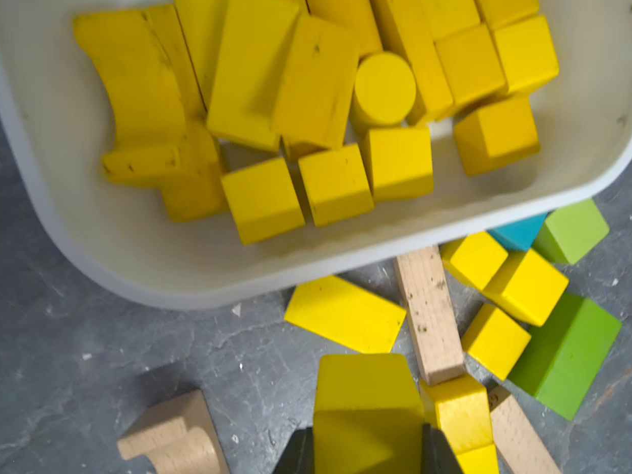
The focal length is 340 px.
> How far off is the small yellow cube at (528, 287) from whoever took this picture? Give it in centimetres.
18.1
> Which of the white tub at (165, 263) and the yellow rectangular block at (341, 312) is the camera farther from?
yellow rectangular block
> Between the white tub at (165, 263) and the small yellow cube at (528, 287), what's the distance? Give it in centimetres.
17.4
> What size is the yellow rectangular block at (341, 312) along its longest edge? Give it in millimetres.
60
